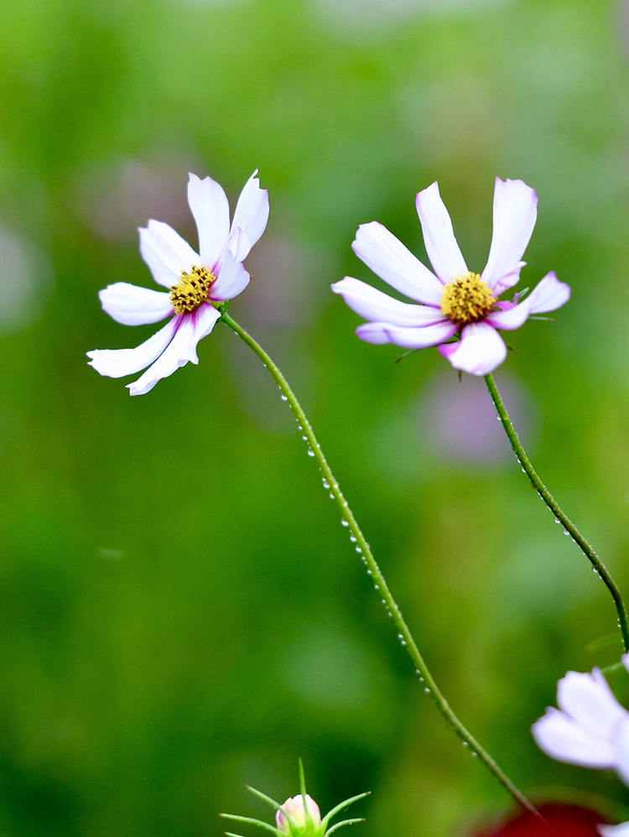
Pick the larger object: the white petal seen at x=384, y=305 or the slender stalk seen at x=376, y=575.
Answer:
the slender stalk
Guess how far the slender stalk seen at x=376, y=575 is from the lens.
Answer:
~31.1 centimeters
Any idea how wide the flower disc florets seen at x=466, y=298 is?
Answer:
~1.5 centimeters
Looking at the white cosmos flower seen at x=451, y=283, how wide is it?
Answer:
~6.0 centimeters
